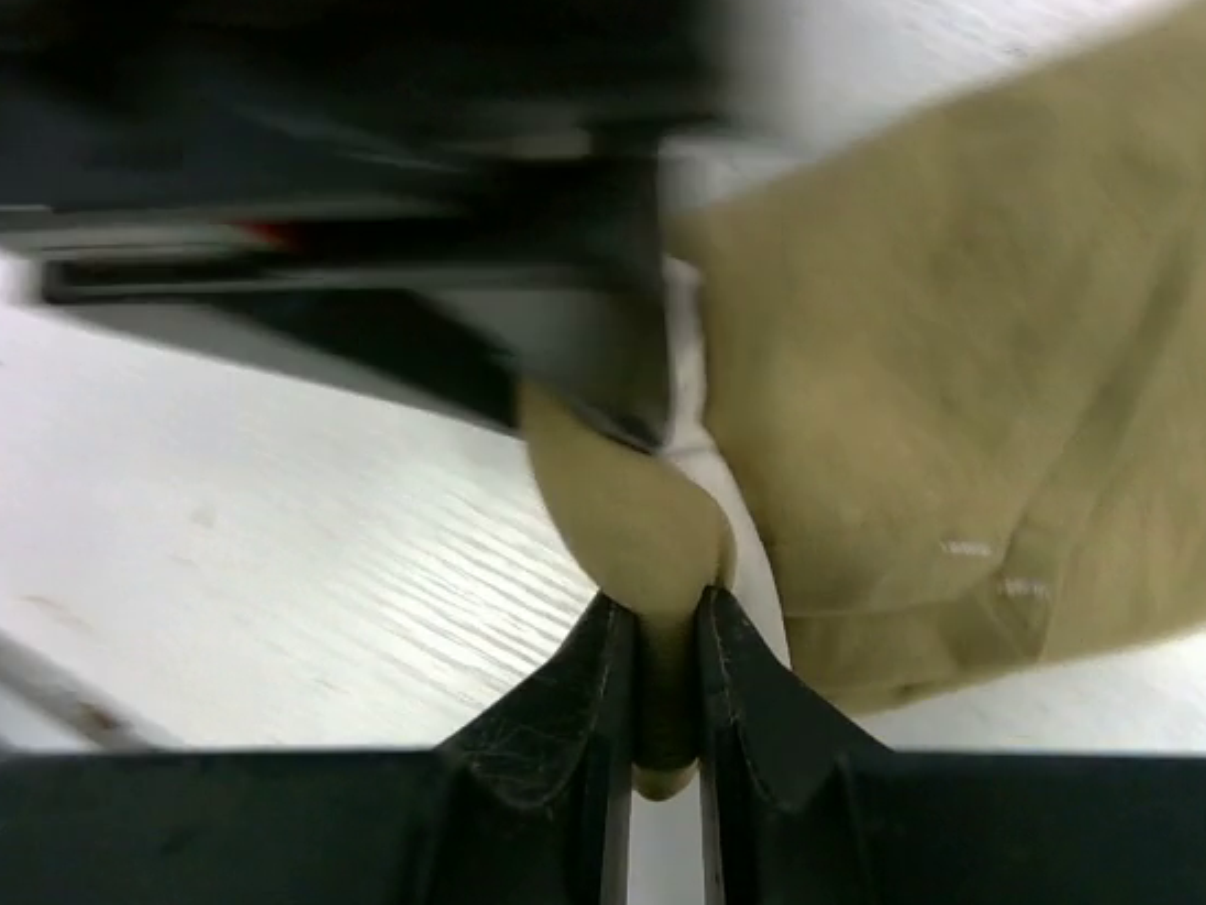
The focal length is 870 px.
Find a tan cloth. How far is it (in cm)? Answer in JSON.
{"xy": [1044, 346], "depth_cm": 14.3}
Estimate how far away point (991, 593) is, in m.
0.143
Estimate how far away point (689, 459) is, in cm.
14.3
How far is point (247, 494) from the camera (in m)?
0.169
